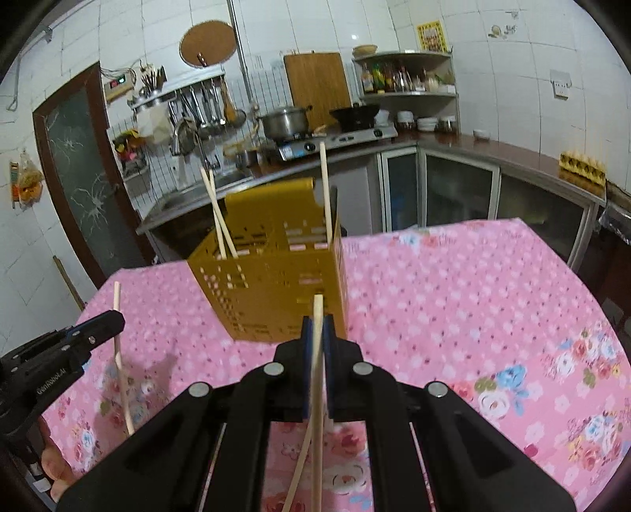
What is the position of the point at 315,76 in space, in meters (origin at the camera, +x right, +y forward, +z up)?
(-0.003, 1.302, 1.229)

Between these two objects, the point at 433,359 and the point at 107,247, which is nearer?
the point at 433,359

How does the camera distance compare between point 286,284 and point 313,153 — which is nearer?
point 286,284

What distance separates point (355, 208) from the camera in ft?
4.36

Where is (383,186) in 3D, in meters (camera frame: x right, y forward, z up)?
(0.372, 1.265, 0.397)

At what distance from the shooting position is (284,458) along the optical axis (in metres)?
0.16

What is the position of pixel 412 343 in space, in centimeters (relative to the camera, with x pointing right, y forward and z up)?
(10.7, 24.3, -9.4)

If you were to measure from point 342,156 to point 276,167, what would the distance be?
0.32 meters

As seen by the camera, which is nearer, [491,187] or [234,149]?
[491,187]

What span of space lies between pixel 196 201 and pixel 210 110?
671 millimetres

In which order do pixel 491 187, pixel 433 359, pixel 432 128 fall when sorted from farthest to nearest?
pixel 432 128 → pixel 491 187 → pixel 433 359

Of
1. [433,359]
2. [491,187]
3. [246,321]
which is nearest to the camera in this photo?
[433,359]

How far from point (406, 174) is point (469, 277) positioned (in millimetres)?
1158

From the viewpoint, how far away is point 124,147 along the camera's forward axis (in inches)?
35.87

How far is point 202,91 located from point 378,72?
118.0 cm

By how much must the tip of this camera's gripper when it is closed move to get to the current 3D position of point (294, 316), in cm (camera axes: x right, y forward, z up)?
(-2.3, 11.8, -2.4)

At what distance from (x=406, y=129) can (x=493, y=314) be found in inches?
70.22

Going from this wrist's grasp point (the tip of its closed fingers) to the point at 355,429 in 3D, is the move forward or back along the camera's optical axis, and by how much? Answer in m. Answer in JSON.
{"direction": "forward", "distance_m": 0.051}

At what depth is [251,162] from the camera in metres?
1.31

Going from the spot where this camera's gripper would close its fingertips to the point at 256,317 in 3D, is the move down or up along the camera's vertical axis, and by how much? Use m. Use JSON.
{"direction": "down", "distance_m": 0.028}

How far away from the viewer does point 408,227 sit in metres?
1.51

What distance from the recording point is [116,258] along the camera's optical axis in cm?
131.1

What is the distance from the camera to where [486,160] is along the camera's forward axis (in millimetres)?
848

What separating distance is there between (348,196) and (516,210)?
0.89 meters

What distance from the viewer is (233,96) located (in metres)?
1.18

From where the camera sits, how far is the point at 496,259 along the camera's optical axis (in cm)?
31.9

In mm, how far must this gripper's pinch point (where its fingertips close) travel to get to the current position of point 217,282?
146
